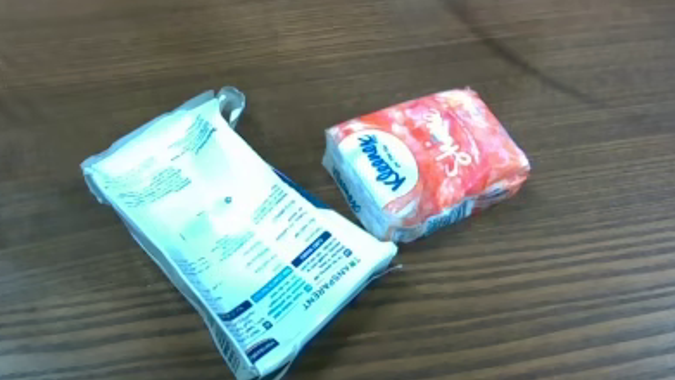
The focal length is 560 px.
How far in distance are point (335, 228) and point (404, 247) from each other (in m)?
0.043

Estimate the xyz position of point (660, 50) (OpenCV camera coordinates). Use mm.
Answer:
(177, -76, 336)

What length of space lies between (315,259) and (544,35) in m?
0.209

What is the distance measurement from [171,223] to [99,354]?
5.9 cm

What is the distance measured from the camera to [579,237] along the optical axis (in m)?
0.260

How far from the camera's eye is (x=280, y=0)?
0.335 metres

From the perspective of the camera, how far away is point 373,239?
0.714 feet

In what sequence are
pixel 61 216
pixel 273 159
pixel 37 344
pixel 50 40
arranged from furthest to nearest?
1. pixel 50 40
2. pixel 273 159
3. pixel 61 216
4. pixel 37 344

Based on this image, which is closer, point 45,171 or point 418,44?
point 45,171

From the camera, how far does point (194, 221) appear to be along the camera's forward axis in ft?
0.706

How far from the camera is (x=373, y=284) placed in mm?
236

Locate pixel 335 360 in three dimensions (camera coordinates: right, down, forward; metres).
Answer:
(-0.001, 0.067, 0.216)

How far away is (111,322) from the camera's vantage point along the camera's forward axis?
0.705 ft

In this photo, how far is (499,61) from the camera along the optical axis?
0.320 m

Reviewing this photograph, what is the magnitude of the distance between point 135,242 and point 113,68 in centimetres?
11.0

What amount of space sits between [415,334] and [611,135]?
0.498 feet

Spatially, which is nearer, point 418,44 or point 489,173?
point 489,173

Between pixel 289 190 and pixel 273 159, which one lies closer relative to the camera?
pixel 289 190

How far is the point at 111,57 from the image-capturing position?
0.978 ft

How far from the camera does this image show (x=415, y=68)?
0.312 m

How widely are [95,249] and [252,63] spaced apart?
0.431ft

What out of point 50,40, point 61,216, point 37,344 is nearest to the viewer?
point 37,344

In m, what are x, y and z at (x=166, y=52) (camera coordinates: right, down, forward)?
(-0.093, -0.074, 0.303)
